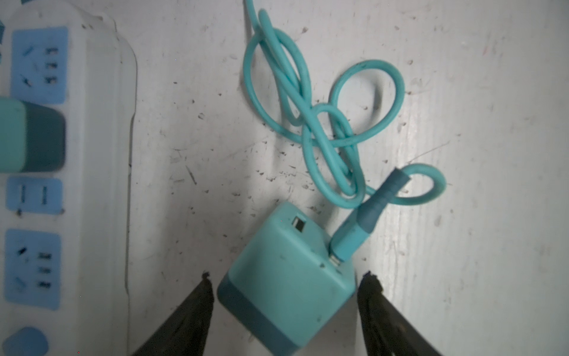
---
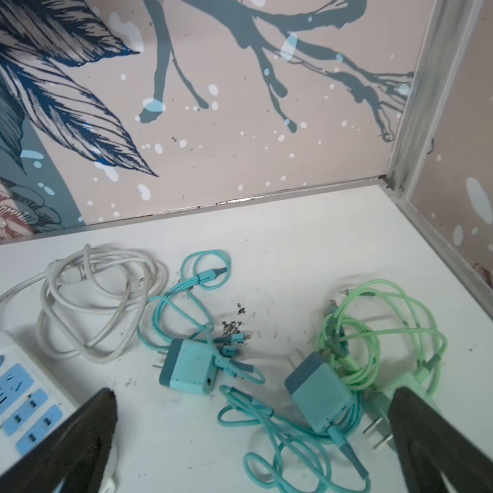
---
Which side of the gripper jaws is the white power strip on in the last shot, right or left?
left
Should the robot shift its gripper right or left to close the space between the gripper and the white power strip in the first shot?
left
